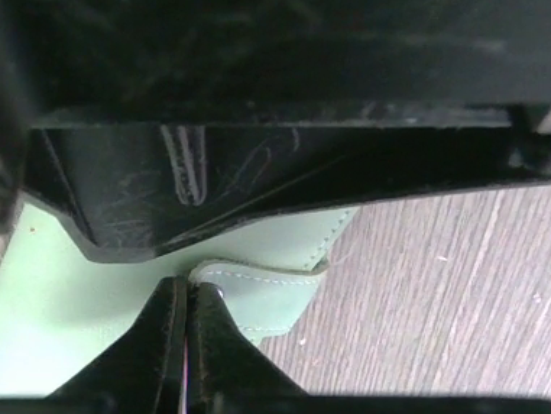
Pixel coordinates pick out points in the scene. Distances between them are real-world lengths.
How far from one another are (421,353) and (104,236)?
0.145 meters

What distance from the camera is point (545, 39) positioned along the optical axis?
3.4 cm

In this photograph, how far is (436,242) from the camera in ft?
0.645

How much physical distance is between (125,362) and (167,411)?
2.1cm

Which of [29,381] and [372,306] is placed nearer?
[29,381]

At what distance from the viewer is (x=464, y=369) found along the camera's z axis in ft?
0.774

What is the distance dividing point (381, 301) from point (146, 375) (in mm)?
130

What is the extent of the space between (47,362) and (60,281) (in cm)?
2.6

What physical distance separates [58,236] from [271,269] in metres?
0.054

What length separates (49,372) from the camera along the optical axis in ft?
0.536

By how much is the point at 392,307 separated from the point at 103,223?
124 millimetres

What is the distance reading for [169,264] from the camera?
154 mm

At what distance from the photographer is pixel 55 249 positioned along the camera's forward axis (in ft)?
0.487

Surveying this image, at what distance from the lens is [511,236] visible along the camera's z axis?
8.08 inches

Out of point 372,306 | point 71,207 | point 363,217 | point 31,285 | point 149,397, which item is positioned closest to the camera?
point 149,397

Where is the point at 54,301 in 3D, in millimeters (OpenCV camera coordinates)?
(-57, 24, 154)

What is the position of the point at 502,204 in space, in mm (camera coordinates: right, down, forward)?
(67, -1, 197)

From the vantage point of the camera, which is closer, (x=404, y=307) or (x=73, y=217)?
(x=73, y=217)

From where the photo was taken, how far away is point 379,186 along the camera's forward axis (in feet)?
0.286

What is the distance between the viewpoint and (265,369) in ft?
0.293

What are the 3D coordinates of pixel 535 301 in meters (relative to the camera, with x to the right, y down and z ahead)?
(0.088, 0.033, 0.226)

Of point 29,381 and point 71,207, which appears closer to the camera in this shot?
point 71,207

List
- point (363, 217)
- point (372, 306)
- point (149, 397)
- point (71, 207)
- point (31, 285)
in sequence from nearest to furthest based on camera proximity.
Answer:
point (149, 397), point (71, 207), point (31, 285), point (363, 217), point (372, 306)
